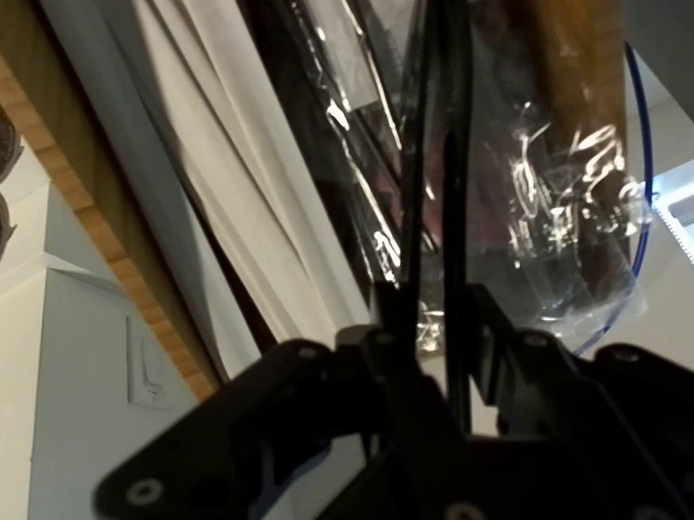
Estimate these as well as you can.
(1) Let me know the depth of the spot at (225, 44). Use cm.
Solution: 16.5 centimetres
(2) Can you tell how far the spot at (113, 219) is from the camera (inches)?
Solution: 6.3 inches
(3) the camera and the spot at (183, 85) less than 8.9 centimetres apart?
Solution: nope
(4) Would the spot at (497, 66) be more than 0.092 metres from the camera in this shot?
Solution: yep
